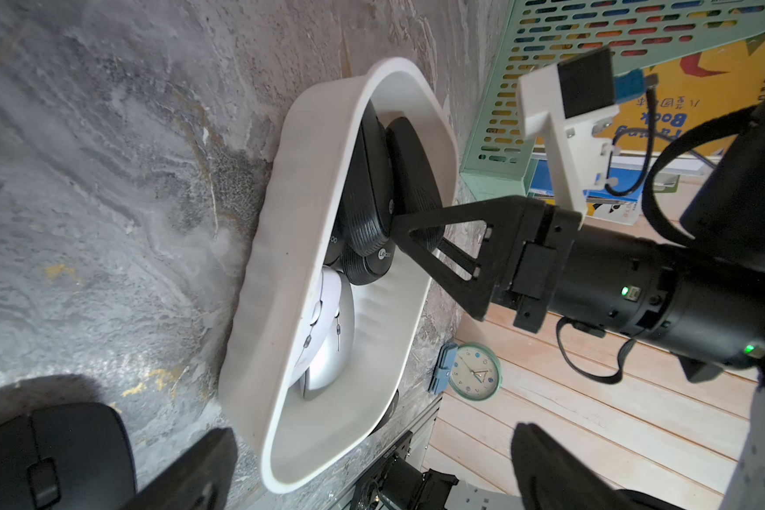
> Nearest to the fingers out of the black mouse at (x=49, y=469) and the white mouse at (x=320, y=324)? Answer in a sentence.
If you compare the black mouse at (x=49, y=469) and the white mouse at (x=320, y=324), the one nearest the gripper jaws is the white mouse.
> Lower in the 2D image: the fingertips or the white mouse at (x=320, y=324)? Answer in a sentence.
The fingertips are lower in the 2D image.
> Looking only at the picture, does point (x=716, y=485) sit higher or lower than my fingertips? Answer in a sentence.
Point (x=716, y=485) is lower in the picture.
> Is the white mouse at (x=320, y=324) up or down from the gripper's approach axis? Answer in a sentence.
To aim directly at the white mouse at (x=320, y=324), the end effector must shift, in its own frame, down.
